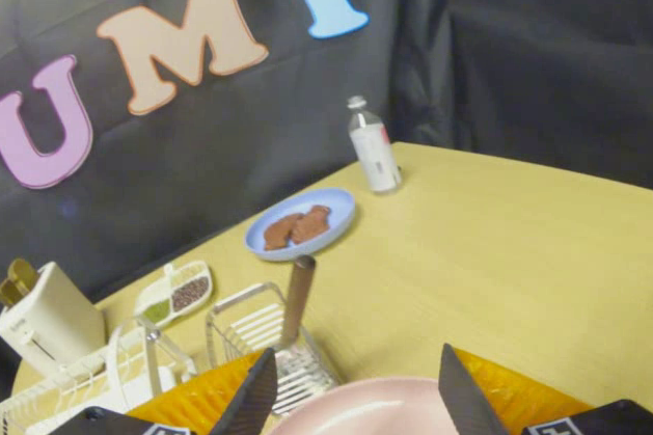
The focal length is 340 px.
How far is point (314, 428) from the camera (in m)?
0.239
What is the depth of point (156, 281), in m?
0.552
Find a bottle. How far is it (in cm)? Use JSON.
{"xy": [371, 140], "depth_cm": 55.8}
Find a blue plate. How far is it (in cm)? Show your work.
Location: (334, 197)
Edge pixels: (246, 245), (355, 205)
Size in the image = √((355 - 246)² + (245 - 205)²) = 116 px
True size ≈ 20.9 cm
Distance = focal length × true size / size in the image = 340 × 20.9 / 116 = 61.3 cm
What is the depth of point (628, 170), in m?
0.715
